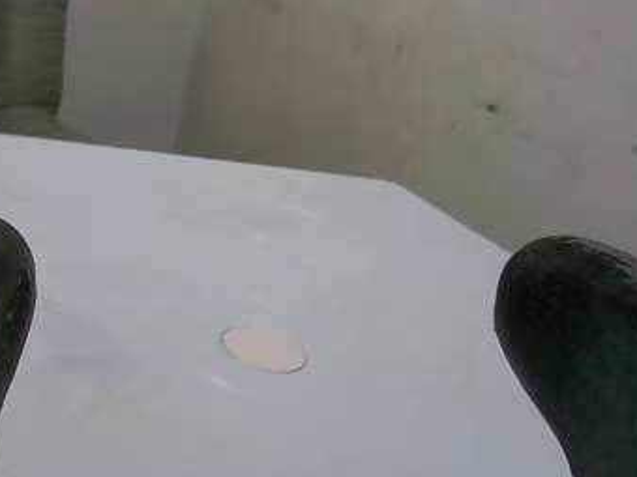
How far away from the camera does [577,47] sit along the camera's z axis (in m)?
0.92

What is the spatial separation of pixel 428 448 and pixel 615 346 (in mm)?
321

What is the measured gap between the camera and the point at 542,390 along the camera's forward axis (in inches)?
3.92

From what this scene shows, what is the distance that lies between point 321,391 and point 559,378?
0.33 m

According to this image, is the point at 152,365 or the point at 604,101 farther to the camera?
the point at 604,101

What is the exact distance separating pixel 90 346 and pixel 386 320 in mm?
219

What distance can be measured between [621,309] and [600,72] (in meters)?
0.89

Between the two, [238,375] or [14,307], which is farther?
[238,375]

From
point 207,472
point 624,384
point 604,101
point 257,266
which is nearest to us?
point 624,384

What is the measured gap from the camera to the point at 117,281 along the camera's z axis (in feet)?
1.52

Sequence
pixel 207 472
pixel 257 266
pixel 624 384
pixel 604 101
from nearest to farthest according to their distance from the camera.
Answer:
pixel 624 384, pixel 207 472, pixel 257 266, pixel 604 101

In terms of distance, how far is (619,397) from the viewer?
84mm

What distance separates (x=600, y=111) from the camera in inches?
35.24

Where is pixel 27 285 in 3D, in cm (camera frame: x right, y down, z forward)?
(-3.8, 0.6, 9.6)

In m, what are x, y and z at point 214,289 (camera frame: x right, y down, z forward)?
(-0.068, 0.033, 0.495)

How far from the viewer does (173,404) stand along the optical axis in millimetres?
355

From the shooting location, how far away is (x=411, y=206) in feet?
2.81

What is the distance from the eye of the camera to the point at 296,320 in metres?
0.49

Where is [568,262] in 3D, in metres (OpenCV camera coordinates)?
(0.029, 0.003, 0.095)

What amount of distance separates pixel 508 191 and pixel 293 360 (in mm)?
600

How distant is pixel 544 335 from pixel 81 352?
316 mm

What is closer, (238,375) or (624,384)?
(624,384)

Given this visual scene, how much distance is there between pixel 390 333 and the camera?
510 mm
